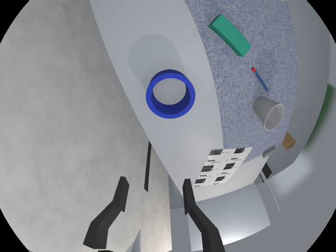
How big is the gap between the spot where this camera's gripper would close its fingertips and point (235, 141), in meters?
0.355

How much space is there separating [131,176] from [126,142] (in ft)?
0.489

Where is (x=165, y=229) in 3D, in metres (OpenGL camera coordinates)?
(-0.012, -0.672, -0.544)

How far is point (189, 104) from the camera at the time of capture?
228 mm

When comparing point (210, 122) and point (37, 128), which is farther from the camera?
point (210, 122)

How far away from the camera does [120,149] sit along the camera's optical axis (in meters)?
0.420

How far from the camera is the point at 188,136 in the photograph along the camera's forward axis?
0.341 metres

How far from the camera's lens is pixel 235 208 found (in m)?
0.580

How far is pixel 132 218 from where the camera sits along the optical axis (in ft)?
1.054

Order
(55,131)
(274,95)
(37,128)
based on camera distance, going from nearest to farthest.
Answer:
(37,128) → (55,131) → (274,95)

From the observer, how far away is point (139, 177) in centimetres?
49.8

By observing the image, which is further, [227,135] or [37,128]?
[227,135]

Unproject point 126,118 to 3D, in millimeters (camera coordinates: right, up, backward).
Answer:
(-203, 37, -542)

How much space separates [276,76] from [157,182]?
31.97 inches

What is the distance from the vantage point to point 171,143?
0.353 m

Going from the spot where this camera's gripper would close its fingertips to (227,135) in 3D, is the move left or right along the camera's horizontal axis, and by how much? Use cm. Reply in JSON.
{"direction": "right", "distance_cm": 20.7}

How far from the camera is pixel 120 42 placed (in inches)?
7.30

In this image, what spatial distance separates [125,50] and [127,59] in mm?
21

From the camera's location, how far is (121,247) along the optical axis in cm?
19.8

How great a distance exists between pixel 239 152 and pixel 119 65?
50.3 centimetres

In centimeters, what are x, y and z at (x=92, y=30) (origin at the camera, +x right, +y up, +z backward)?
(-34.2, 43.5, -32.0)

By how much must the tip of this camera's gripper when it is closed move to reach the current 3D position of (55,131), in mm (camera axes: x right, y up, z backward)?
(-229, 52, -49)

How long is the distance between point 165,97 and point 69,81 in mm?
277

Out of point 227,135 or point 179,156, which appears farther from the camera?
point 179,156

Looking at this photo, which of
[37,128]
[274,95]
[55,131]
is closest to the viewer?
[37,128]

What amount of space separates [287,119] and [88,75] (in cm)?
81.1

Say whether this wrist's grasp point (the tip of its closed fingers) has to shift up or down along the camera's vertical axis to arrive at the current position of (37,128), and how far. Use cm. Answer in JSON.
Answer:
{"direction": "up", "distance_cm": 5.8}
